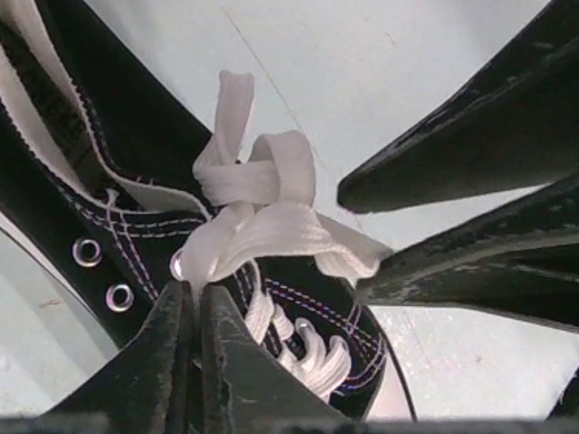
1. Find the depth of the spot at (191, 239). Report lengths in millimetres. Roughly is fine. Spell it out.
one hundred fifty millimetres
2. Give me the range from the camera to the spot at (99, 316). Report lengths in millimetres. Roughly is fine. Spell it out.
one hundred eighty millimetres
3. What distance separates the spot at (33, 410) from the camera in millimetres? Roughly is fine. Spell it out.
two hundred one millimetres
4. How far back from the spot at (113, 305) is the spot at (325, 37) along the optical axis in millimetres? Roughly is fine. Spell it out.
one hundred millimetres
5. checking depth order, the spot at (176, 396) or the spot at (424, 128) nearer the camera?
the spot at (176, 396)
6. I need the actual distance from the spot at (113, 305) to the spot at (33, 410), not the on-screen one. Report lengths in millimetres. Roughly is fine. Spell it out.
fifty-six millimetres
7. Could you work out the distance between the spot at (176, 396) and the spot at (424, 128) in millimetres? Roughly is fine. Spell it out.
one hundred eight millimetres
